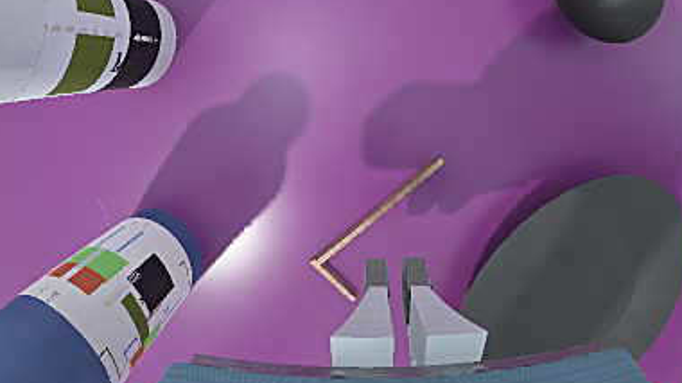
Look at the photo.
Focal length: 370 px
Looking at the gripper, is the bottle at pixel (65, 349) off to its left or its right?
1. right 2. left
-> 2.
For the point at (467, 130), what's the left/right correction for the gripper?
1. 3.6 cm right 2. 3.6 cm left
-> 1.
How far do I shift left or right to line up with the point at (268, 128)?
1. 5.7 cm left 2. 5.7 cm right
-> 1.
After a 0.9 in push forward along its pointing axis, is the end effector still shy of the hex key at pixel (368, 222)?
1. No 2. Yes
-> 2.
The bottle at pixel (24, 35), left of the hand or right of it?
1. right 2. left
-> 2.
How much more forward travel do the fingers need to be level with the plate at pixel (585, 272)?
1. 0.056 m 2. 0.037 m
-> 2.
